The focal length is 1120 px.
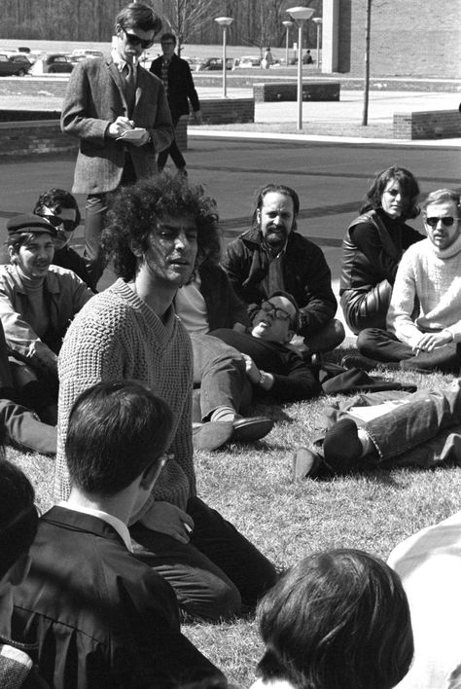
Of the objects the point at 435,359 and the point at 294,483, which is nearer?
the point at 294,483

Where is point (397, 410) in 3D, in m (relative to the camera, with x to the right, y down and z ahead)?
(0.76, 0.30, 5.05)

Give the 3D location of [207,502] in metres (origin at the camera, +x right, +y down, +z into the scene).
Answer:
(-0.10, 0.66, 4.68)

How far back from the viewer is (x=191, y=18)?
176 feet

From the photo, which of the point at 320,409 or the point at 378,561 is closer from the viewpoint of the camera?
the point at 378,561

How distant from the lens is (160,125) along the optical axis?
768 cm

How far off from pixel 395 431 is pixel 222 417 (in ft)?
2.91

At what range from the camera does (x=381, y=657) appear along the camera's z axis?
5.73 ft

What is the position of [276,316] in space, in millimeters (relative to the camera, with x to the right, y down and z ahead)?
(260, -156, 6277)

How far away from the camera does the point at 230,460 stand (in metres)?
5.14

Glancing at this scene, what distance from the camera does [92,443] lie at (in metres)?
2.58

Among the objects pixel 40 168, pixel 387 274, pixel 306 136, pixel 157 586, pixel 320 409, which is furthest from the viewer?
pixel 306 136

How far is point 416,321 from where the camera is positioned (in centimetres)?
680

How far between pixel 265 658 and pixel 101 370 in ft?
5.55

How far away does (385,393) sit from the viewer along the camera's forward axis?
5.82 meters

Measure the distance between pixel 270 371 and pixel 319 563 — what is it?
4.39 meters

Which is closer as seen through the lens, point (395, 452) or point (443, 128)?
point (395, 452)

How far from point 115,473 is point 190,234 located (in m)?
1.37

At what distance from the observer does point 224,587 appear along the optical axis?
3.58 meters

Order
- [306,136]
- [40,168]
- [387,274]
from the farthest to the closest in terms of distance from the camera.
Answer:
1. [306,136]
2. [40,168]
3. [387,274]

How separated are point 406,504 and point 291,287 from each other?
93.9 inches

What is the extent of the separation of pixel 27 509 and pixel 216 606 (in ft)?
6.04

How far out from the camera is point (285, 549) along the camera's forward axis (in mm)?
4207
